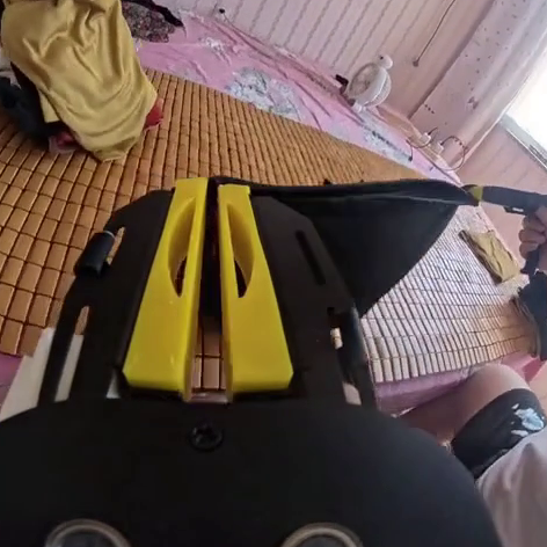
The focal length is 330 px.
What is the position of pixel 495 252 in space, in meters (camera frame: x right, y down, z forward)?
(0.950, -0.031, 1.256)

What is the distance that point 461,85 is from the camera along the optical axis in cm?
205.5

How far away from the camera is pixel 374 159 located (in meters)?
1.249

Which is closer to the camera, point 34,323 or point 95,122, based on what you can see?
point 34,323

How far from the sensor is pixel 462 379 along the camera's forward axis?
0.766 metres

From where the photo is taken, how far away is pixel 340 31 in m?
1.816

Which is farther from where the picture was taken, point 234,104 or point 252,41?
point 252,41

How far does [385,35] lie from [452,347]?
7.147 feet

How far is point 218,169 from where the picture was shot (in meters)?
0.709

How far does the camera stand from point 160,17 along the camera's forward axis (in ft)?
3.280

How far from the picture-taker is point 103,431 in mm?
52

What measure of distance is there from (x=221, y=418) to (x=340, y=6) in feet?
7.906

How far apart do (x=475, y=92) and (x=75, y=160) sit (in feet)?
8.662

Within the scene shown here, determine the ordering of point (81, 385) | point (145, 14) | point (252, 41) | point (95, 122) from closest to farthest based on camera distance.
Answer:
1. point (81, 385)
2. point (95, 122)
3. point (145, 14)
4. point (252, 41)

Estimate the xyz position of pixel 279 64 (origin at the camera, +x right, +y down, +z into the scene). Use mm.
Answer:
(65, -1079, 1478)

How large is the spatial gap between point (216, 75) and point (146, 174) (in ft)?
2.268

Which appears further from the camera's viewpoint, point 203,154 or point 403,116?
point 403,116

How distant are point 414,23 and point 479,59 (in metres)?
0.603

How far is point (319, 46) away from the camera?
1.894m

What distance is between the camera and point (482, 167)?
2.053 m

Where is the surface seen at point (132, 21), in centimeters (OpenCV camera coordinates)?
(-52.6, -94.1, 90.5)

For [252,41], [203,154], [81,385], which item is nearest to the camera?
[81,385]

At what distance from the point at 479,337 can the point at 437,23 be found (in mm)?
2290
